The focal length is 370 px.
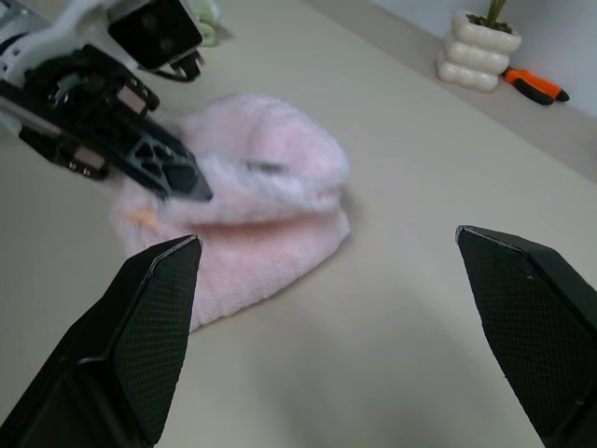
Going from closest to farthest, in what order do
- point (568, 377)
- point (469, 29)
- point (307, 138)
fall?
point (568, 377) → point (307, 138) → point (469, 29)

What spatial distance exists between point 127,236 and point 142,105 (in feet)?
0.268

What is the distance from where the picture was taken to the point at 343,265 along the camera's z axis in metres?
0.245

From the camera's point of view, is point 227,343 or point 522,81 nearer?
point 227,343

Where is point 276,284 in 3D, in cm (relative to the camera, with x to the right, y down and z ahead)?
(-1.1, 3.6, 21.9)

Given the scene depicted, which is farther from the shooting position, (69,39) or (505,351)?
(69,39)

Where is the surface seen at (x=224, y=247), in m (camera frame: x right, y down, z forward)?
(-0.042, 0.015, 0.218)

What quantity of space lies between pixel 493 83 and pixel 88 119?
554 millimetres

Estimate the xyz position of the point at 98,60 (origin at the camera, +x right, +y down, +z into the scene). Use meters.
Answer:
(-0.096, -0.080, 0.179)

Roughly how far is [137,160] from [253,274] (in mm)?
90

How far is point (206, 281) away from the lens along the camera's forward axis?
0.688ft

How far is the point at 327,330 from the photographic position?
0.210 meters

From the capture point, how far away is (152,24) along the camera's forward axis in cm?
19.6

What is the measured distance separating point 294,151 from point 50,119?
0.404 ft

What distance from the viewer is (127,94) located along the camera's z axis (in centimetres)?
18.7

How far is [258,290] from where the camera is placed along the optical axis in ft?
0.702

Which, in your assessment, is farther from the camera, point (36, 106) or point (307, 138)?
point (307, 138)

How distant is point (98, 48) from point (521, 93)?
598 mm

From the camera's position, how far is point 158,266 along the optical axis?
2.94 inches

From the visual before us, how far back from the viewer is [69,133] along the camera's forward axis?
163 mm

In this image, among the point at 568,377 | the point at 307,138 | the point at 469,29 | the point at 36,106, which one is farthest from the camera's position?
the point at 469,29

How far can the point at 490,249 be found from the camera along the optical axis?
0.086 meters

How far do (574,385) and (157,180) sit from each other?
0.158 m
